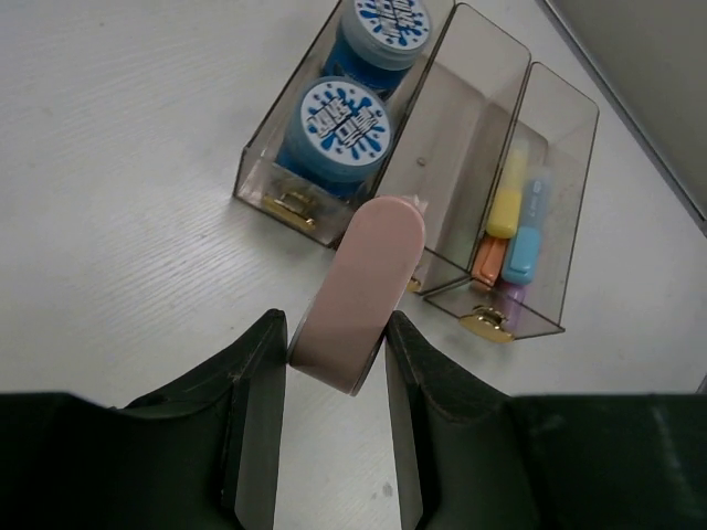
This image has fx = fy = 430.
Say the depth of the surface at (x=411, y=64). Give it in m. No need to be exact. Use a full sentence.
The photo places the surface at (x=411, y=64) at a depth of 0.31 m.
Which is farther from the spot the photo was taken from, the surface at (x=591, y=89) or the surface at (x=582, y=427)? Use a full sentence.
Seen from the camera, of the surface at (x=591, y=89) and the surface at (x=582, y=427) the further one is the surface at (x=591, y=89).
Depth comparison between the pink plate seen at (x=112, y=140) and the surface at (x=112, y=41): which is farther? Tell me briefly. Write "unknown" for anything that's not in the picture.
unknown
